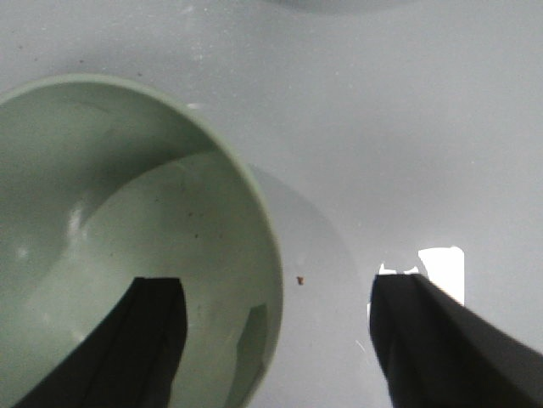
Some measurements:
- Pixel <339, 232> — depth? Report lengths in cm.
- Approximately 19 cm.
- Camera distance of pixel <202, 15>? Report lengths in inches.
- Close to 7 in.
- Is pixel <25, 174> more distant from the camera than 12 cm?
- Yep.
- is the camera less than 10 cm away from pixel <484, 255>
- Nope.
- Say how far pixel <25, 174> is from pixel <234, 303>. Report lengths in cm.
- I'd say 10 cm.
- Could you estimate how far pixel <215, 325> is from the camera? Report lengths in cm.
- About 18 cm from the camera.
